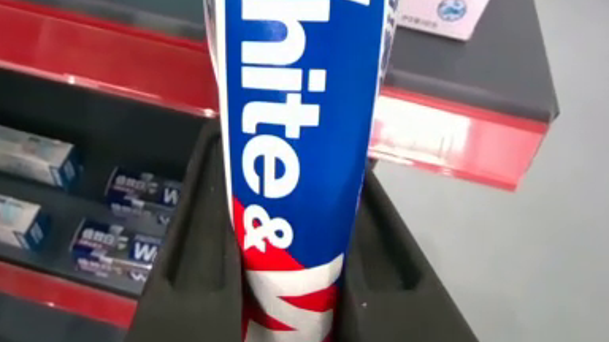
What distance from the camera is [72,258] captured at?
0.695 metres

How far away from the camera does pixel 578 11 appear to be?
2.146m

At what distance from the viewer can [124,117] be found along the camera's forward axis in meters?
0.826

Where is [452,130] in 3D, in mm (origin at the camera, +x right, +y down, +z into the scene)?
(80, -22, 296)

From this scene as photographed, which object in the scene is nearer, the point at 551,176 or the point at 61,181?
the point at 61,181

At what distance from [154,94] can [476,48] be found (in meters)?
0.190

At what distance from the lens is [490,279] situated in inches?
55.44

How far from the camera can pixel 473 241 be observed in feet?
4.789

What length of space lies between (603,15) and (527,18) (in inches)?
84.79

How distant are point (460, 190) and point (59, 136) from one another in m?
1.126

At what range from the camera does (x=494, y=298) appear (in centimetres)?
138.3

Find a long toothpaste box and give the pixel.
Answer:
(292, 8)

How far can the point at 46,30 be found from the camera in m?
0.278

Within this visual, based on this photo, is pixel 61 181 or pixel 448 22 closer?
pixel 448 22

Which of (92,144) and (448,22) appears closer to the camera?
(448,22)

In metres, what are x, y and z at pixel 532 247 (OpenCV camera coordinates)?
(0.604, 0.205, 1.489)

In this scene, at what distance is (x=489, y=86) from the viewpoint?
0.968ft

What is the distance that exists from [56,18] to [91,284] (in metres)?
0.502
